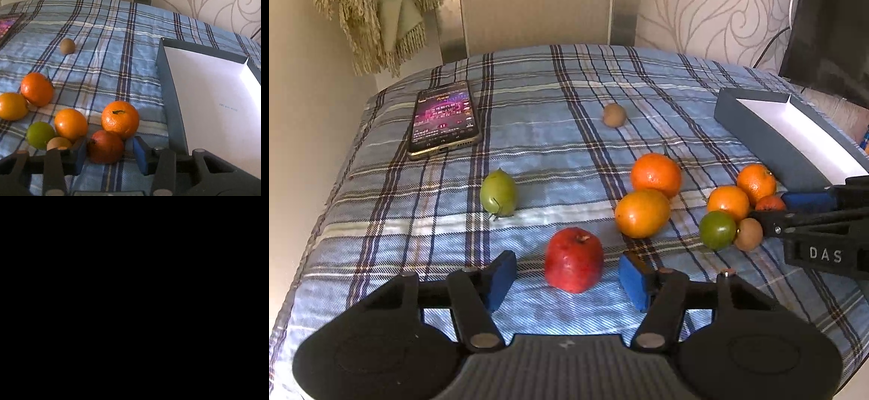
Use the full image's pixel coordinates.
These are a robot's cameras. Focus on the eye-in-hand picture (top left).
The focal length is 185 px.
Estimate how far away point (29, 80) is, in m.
0.186
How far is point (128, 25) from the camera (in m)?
0.363
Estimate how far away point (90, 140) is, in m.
0.153
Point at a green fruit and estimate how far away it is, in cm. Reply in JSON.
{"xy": [40, 134], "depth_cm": 15.5}
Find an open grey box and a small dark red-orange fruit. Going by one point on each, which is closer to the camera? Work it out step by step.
Open grey box: pixel (171, 101), depth ≈ 18.2 cm
Small dark red-orange fruit: pixel (105, 146), depth ≈ 14.6 cm
Comparison: 14.6 < 18.2
Answer: small dark red-orange fruit
